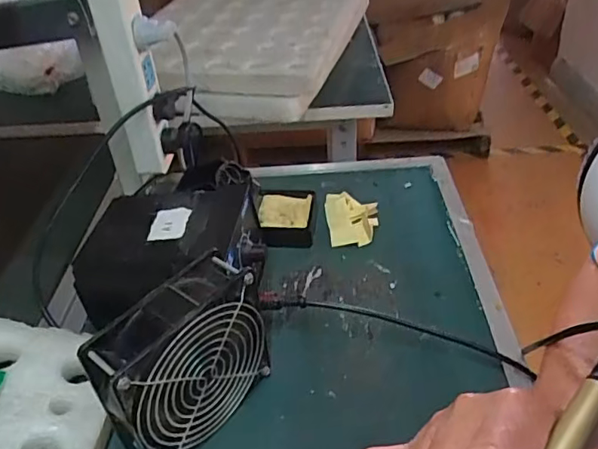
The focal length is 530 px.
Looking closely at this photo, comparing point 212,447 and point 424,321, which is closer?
point 212,447

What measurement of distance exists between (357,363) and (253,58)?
514mm

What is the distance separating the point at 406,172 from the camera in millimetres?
659

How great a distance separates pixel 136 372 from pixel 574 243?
1.655 meters

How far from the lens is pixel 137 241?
45.3 centimetres

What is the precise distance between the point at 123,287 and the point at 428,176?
1.253 ft

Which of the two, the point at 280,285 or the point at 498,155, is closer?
the point at 280,285

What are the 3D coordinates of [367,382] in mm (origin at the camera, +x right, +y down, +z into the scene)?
(56, 129, 433)

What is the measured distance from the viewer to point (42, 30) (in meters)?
0.497

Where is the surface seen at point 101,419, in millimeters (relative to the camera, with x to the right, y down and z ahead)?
(-141, 139, 377)

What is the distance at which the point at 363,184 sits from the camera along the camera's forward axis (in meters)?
0.648

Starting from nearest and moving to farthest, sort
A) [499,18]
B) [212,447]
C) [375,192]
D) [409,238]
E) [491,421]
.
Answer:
1. [491,421]
2. [212,447]
3. [409,238]
4. [375,192]
5. [499,18]

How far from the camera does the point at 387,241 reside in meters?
0.560

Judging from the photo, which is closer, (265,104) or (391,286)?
(391,286)

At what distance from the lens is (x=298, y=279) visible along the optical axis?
522mm

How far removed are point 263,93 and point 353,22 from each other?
383 millimetres

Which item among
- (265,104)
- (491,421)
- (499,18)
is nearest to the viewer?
(491,421)

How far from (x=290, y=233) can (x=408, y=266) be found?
0.123 metres

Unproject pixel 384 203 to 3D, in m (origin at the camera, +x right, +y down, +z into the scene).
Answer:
(0.098, -0.024, 0.610)

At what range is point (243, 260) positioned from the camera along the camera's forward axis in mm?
467

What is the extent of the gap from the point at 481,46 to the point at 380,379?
5.832 ft

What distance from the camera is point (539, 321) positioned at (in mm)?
1431

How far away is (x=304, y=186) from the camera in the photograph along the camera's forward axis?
0.669m
